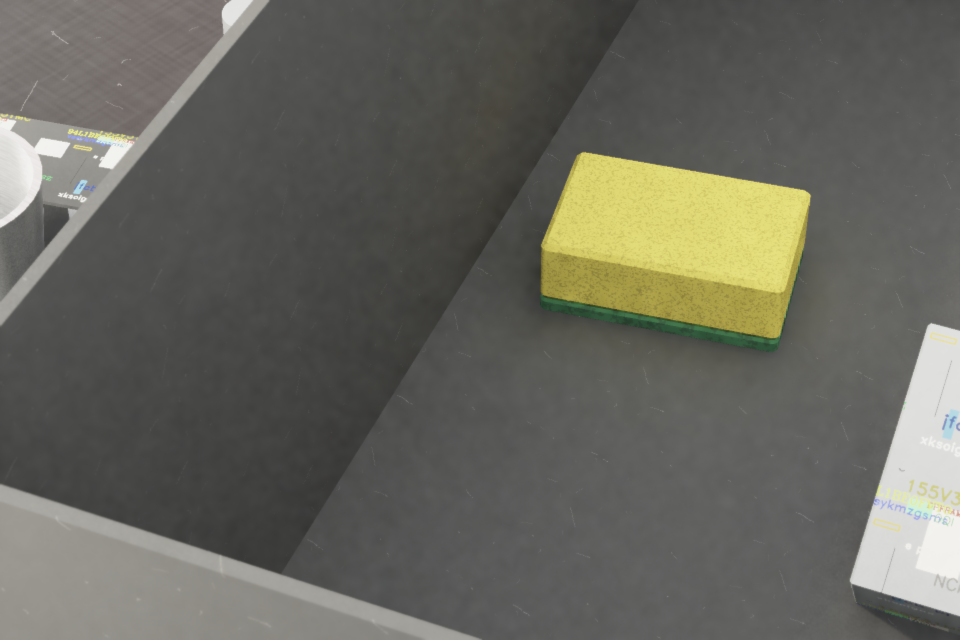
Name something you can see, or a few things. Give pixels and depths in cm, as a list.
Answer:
- sponge [674,251]: 83.5 cm

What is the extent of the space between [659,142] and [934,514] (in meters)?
0.26

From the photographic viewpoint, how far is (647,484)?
0.79 meters

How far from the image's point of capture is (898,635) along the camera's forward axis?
745 mm

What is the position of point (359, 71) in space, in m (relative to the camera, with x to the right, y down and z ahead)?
(-0.038, -0.077, 0.712)

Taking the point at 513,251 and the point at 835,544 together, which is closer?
the point at 835,544

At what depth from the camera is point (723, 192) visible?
859mm

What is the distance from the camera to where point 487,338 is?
0.85 metres

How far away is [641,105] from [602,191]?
0.335 feet

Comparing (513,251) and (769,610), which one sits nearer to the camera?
(769,610)

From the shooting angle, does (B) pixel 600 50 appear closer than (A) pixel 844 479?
No

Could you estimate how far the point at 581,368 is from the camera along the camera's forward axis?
0.84 m

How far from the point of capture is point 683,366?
837 millimetres

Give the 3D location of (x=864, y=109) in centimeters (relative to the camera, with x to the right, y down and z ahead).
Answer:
(16.0, -8.7, 94.9)

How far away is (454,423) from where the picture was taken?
816 millimetres

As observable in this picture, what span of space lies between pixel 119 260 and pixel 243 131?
0.07 m

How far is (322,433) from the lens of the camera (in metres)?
0.77

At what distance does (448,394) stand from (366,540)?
0.07 metres
